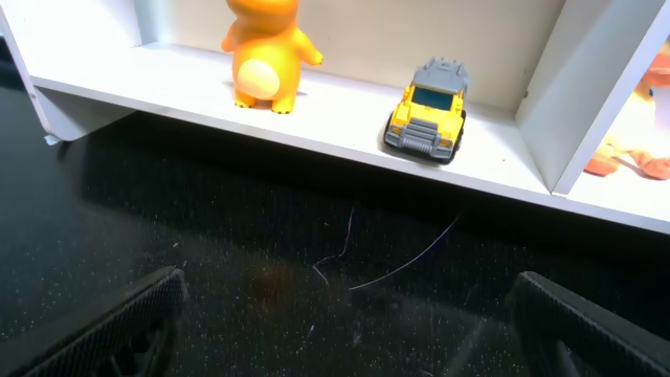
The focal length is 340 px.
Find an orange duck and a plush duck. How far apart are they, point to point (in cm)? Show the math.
Orange duck: pixel (267, 64), depth ≈ 30.4 cm
Plush duck: pixel (656, 169), depth ≈ 30.1 cm
Difference across the image ≈ 36.1 cm
Depth difference = 30.4 − 30.1 = 0.3 cm
Straight-line distance = √(difference across the image² + depth difference²) = √(36.1² + 0.3²) = 36.1 cm
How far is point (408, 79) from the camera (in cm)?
44.0
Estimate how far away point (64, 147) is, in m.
0.412
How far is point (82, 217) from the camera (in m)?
0.321
